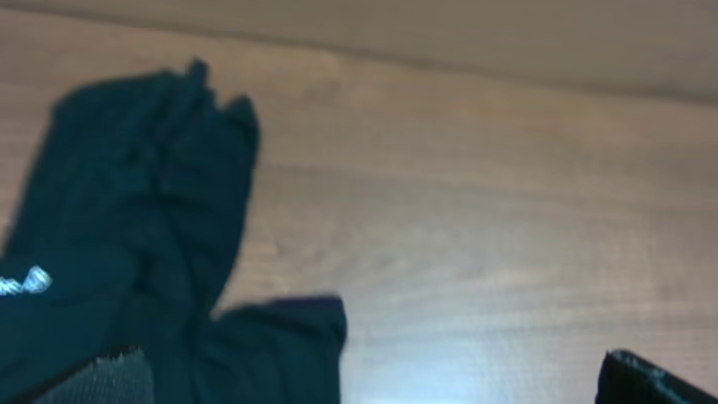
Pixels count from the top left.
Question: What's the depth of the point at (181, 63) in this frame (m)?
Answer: 0.527 metres

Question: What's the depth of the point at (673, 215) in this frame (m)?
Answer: 0.475 metres

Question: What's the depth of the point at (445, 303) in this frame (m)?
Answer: 0.407 metres

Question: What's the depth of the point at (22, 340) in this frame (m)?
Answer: 0.345 metres

